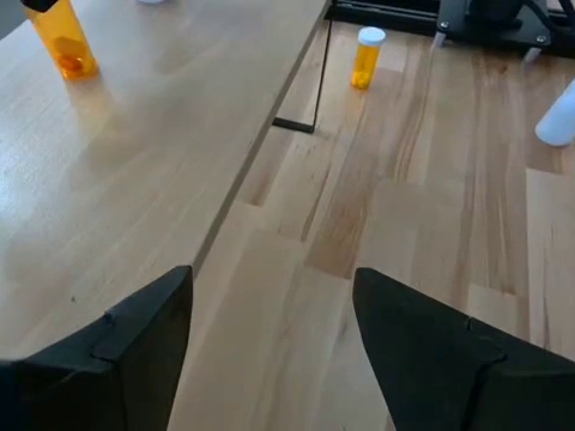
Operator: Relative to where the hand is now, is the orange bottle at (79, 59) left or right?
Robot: Left.
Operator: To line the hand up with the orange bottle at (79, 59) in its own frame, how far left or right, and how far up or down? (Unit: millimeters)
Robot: 108mm to the left / 66mm up.
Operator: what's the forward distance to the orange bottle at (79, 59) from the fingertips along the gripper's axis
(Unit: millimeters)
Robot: Approx. 148mm.
